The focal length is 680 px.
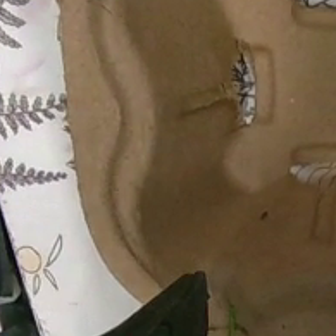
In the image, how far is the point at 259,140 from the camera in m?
0.177

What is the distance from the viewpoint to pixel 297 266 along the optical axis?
15.1 centimetres

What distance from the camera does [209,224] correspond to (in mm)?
166

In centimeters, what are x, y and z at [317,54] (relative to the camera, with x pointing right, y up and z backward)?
(3.8, 2.9, -16.9)

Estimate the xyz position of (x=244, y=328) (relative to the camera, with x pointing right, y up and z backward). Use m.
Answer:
(0.017, -0.035, -0.148)

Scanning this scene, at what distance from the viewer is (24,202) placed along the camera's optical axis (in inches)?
8.23

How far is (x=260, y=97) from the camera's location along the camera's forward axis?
17.4 cm

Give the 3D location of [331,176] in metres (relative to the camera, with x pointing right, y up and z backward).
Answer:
(0.043, -0.002, -0.174)

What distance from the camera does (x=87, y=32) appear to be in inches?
5.41

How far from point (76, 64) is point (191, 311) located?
0.174 ft

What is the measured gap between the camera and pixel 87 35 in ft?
0.452

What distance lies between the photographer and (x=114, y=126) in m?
0.142

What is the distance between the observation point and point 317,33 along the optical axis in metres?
0.167

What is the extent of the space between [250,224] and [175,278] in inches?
1.05
